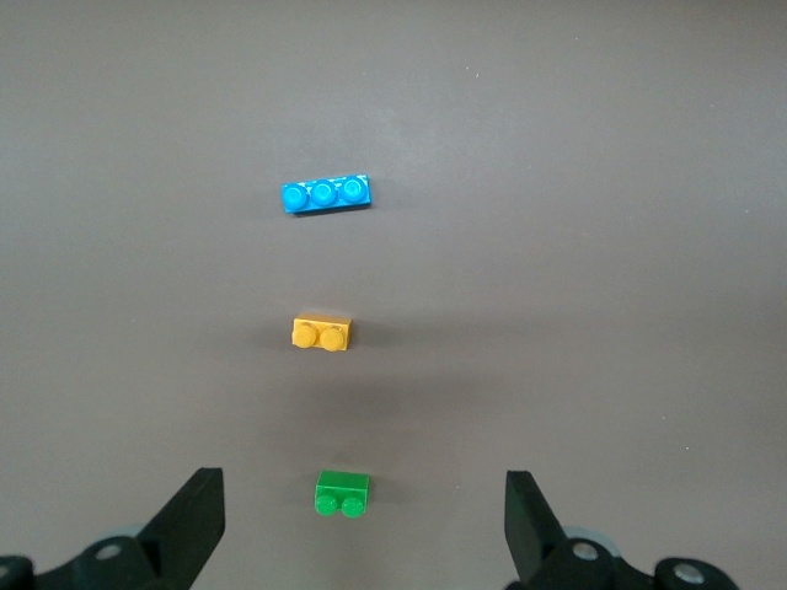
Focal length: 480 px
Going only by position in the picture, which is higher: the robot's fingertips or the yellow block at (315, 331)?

the yellow block at (315, 331)

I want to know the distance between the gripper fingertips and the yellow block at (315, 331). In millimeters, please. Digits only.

383

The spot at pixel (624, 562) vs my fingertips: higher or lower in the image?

lower

